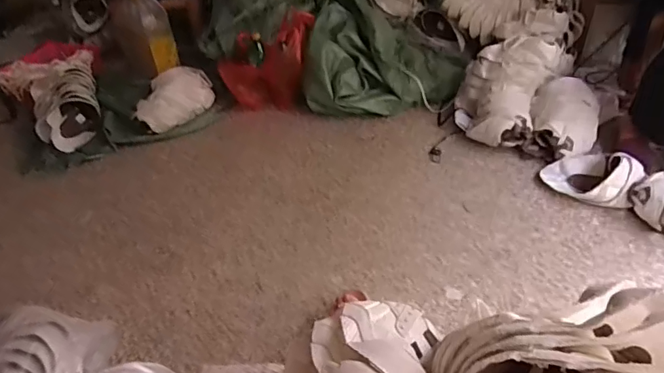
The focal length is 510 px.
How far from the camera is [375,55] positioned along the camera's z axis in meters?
1.665

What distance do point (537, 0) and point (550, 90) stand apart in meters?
0.442

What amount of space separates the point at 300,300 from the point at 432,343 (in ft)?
1.979

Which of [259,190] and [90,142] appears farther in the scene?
[90,142]

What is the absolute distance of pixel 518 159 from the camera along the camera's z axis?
1427 millimetres

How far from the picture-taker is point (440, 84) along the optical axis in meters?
1.704

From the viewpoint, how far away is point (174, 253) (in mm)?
1177

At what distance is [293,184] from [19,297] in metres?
0.700

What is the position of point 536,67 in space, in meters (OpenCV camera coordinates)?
(0.571, -0.332, 1.440)

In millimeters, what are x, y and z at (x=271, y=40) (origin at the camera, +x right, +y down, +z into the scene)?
(-209, -501, 1736)

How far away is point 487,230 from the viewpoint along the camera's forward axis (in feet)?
3.969

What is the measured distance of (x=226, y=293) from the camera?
1093 millimetres

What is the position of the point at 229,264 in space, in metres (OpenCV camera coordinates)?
(-0.237, 0.179, 1.155)

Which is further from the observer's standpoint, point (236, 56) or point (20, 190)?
point (236, 56)

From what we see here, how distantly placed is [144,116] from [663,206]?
4.574 feet

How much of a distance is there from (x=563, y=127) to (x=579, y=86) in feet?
0.560

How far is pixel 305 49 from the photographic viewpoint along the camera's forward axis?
1.654 meters

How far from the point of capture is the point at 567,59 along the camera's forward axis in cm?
163.6

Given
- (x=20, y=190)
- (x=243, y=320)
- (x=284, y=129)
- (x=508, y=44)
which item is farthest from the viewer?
(x=284, y=129)

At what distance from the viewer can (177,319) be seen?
104.2 centimetres

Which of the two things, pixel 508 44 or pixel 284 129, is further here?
pixel 284 129

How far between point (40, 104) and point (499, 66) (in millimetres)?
1425

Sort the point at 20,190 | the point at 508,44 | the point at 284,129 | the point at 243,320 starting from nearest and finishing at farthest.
the point at 243,320 < the point at 20,190 < the point at 508,44 < the point at 284,129
